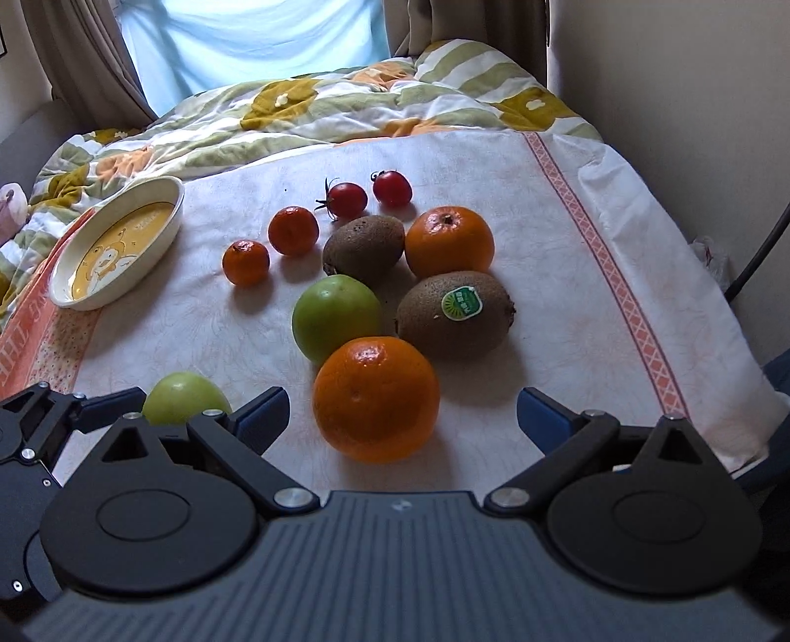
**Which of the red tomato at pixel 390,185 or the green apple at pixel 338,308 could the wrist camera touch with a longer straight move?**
The red tomato.

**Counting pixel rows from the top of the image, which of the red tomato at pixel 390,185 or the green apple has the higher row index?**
The green apple.

